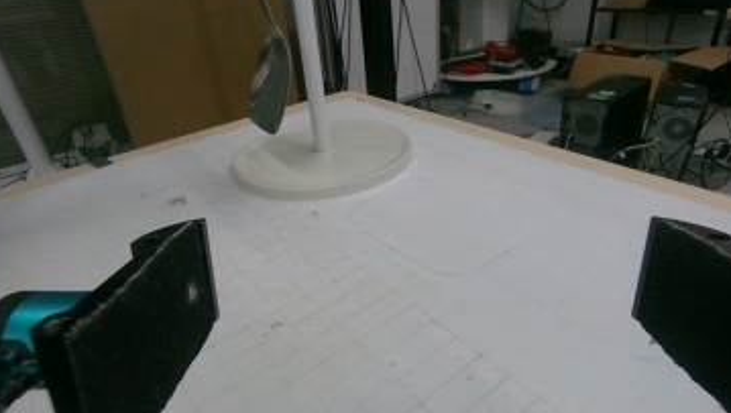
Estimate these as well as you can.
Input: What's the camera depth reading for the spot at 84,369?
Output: 2.1 inches
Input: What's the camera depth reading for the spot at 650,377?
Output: 9.1 inches
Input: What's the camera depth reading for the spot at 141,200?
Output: 18.7 inches
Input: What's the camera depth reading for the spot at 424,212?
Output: 15.8 inches
